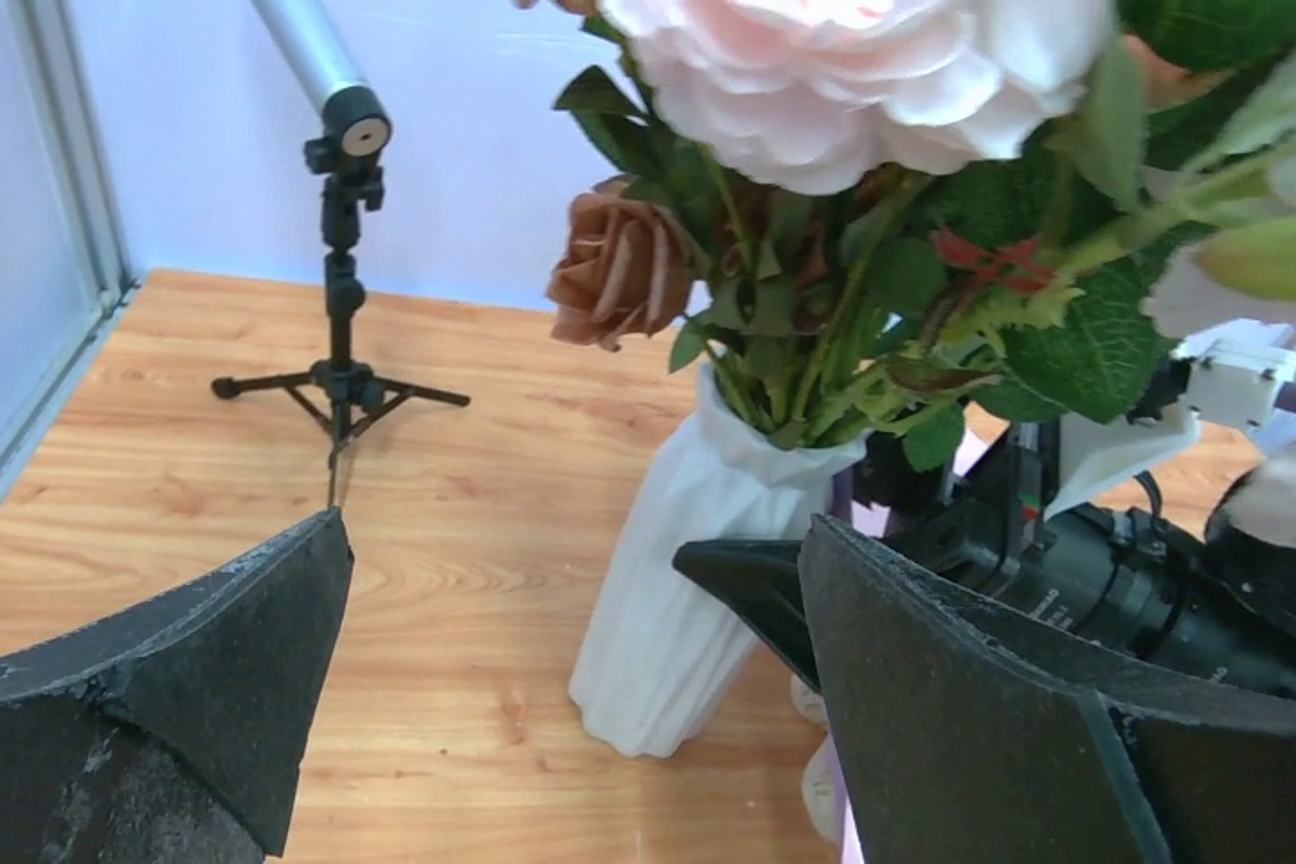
Grasp planning: width of the flower at column 623, row 278 in cm? 3.7cm.
What's the distance from my viewpoint to the flower at column 623, row 278 in cm? 21.4cm.
Depth to the small black tripod at column 359, row 391, please. I need it in cm. 52.1cm.
Not the pixel distance, the real one: how far is the leaf at column 931, row 441 from the small black tripod at column 359, row 391 in cm? 36.7cm.
